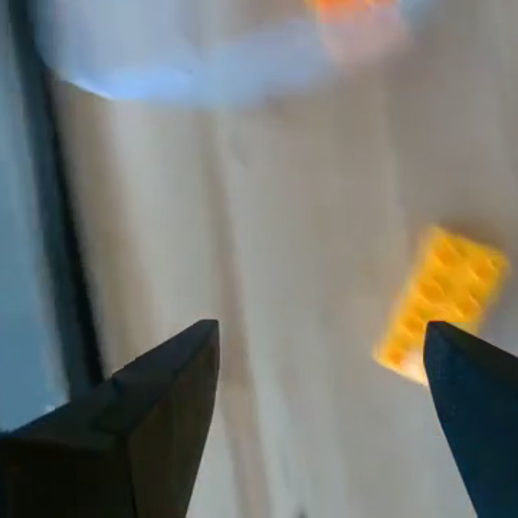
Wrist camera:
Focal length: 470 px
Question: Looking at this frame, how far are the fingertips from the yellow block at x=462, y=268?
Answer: I estimate 0.105 meters.

